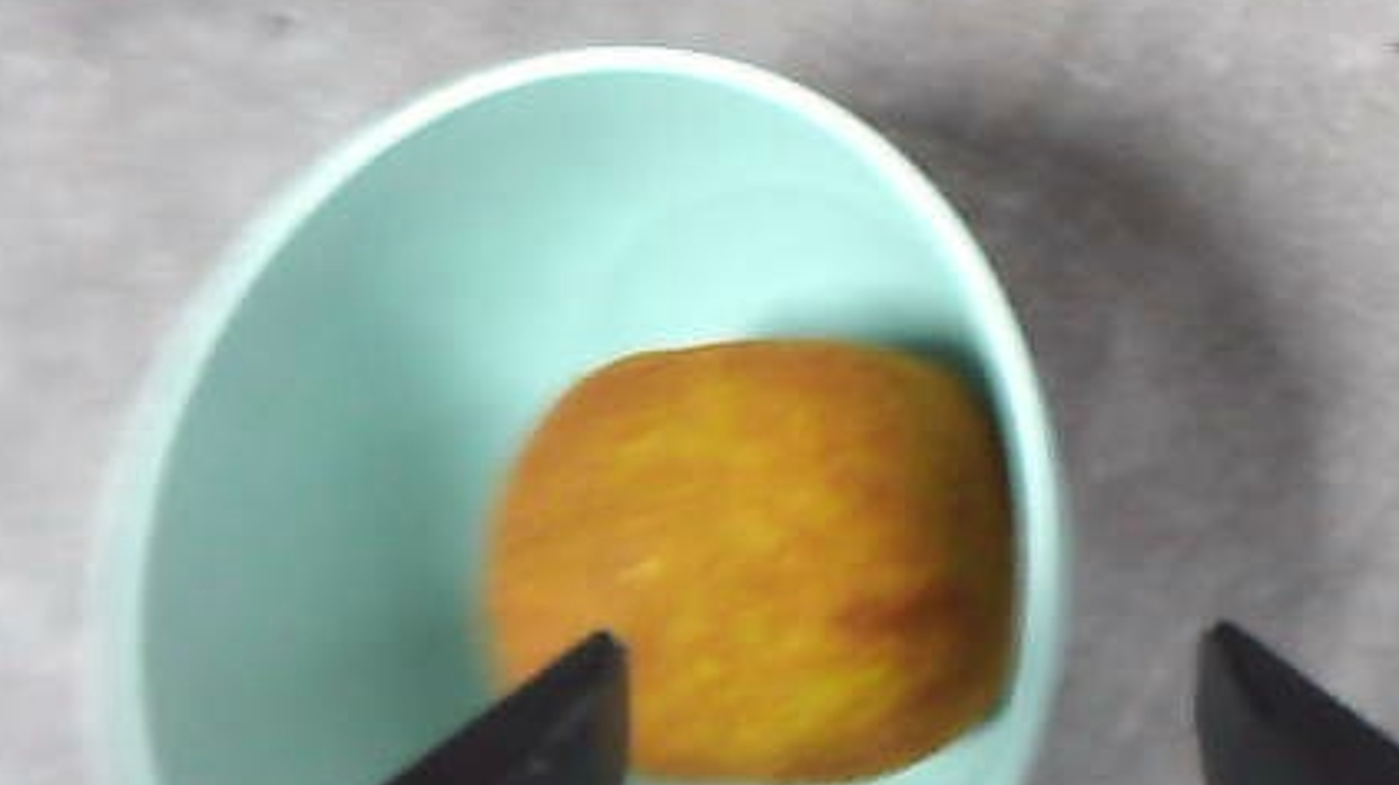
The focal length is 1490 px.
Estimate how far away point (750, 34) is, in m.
0.238
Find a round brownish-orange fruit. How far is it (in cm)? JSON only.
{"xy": [780, 515], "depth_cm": 16.8}
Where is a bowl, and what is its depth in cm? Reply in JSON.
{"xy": [571, 210], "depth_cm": 20.7}
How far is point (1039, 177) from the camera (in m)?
0.215
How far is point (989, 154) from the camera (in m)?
0.219
